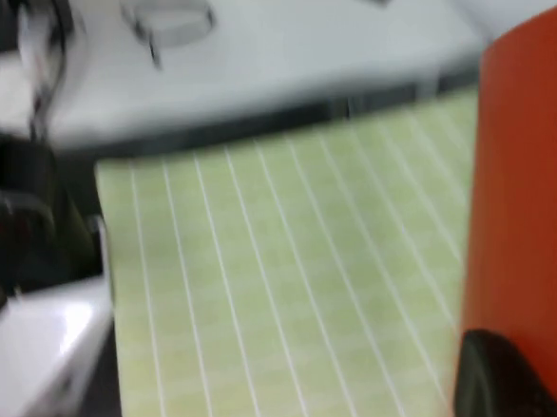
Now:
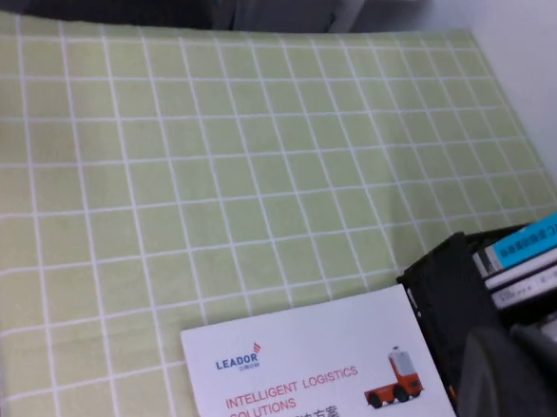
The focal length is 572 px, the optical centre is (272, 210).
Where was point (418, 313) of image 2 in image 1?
hidden
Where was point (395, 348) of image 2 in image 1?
hidden
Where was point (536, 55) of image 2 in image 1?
out of view
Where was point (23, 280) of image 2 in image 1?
[137, 358]
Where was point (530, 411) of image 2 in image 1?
on the gripper
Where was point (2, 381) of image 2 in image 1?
out of view
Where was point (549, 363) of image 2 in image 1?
on the gripper
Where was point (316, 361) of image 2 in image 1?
[402, 408]
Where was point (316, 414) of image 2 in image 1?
out of view
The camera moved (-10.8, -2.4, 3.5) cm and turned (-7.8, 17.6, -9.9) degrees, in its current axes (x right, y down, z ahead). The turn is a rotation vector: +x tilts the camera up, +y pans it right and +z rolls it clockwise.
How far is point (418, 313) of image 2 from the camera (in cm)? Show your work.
Same point in image 1: hidden, so can't triangulate
Depth by eye ≈ 52.5 cm
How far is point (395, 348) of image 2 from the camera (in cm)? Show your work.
Same point in image 1: hidden, so can't triangulate
Depth by eye ≈ 51.0 cm
